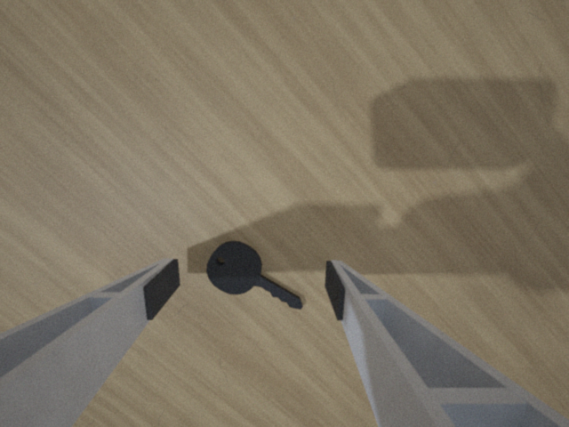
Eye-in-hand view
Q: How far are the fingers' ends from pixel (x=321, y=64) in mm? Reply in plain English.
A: The gap from the gripper tips to pixel (x=321, y=64) is around 89 mm.
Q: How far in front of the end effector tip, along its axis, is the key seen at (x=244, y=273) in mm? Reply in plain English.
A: Looking down the gripper's axis, the fingertips are behind the key seen at (x=244, y=273) by 5 mm.
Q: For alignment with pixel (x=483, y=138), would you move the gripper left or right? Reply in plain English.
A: With respect to the fingers, pixel (x=483, y=138) is located on the right.
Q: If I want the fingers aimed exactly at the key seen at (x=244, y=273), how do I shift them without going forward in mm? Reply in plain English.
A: The sideways and vertical offset from the gripper's axis to the key seen at (x=244, y=273) is 5 mm left and 3 mm down.
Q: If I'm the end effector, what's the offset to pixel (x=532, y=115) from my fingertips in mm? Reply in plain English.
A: Using the gripper's own axes, the move from the fingertips to pixel (x=532, y=115) is 119 mm right, 65 mm up and 13 mm forward.
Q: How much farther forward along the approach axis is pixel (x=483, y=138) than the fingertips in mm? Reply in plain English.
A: For the fingertips to be even with pixel (x=483, y=138), the arm must advance 12 mm.
